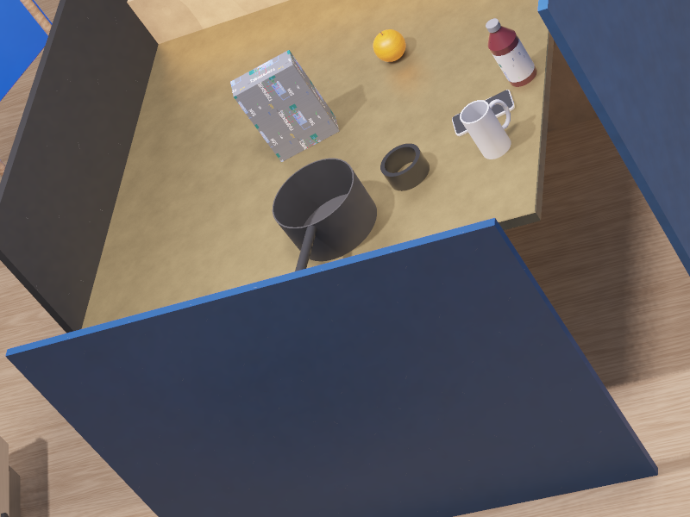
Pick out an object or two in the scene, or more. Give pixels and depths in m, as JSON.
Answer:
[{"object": "bottle", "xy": [510, 54], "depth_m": 4.304}]

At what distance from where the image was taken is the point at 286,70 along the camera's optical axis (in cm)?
444.8

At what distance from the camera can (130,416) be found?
4.414m

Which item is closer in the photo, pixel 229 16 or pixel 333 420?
pixel 333 420

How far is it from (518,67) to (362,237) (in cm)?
50.6

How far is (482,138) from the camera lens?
13.802 feet

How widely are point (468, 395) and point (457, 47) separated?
853 millimetres

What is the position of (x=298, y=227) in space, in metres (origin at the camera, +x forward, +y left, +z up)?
(4.226, 0.098, 0.065)

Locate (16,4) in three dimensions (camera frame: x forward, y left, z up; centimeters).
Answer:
(547.4, 90.3, 69.9)

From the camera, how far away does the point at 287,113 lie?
4.523 meters

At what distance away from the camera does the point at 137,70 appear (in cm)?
508.0

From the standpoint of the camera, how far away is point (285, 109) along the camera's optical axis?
451.5 cm

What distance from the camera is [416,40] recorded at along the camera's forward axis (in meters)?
4.667

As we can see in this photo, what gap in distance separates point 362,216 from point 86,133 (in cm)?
86.8

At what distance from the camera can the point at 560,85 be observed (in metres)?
5.154

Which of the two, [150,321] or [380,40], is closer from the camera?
[150,321]

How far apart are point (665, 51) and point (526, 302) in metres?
0.733

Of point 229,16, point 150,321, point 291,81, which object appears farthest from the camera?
point 229,16
